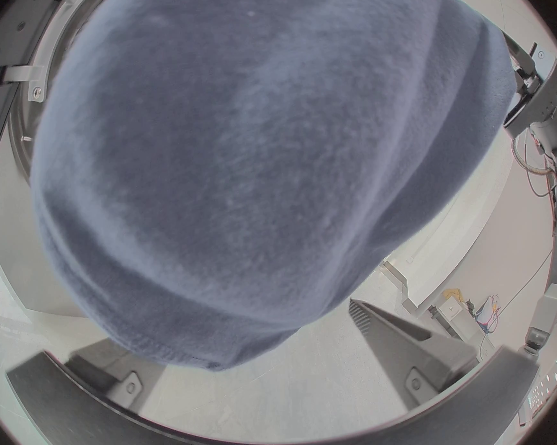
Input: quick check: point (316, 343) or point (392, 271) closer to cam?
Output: Point (316, 343)
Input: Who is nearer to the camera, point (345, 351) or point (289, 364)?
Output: Point (289, 364)
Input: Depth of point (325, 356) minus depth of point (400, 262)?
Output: -64.0 inches
